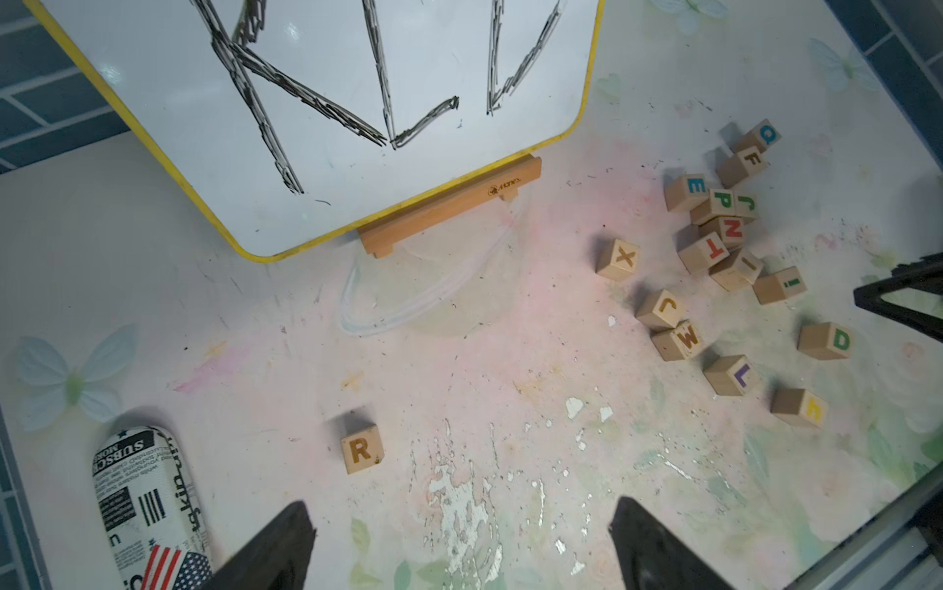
[request] If a printer prints this photo starting from its bottom edge, which of the American flag seen at (175, 570) or the small light-wood letter cube seen at (732, 375) gets printed first?
[A] the small light-wood letter cube [B] the American flag
[reply] B
[request] A robot computes the horizontal offset from the American flag seen at (175, 570) to the small light-wood letter cube seen at (732, 375) in image pixels, with x increasing rightward. Is that offset negative or positive?
[A] positive [B] negative
[reply] A
[request] If the arm picks up objects in order from the left of the image to the right, which does it grab first, the light-wood letter block seen at (800, 408) or the American flag seen at (175, 570)?
[A] the light-wood letter block [B] the American flag
[reply] B
[request] Would a line sliding down from the top of the photo reach the American flag seen at (175, 570) before the light-wood letter block seen at (800, 408)?
[A] no [B] yes
[reply] A
[request] If I push the light-wood letter block seen at (800, 408) from its right side, will it move away from the centre or toward the centre of the photo?
[A] away from the centre [B] toward the centre
[reply] B
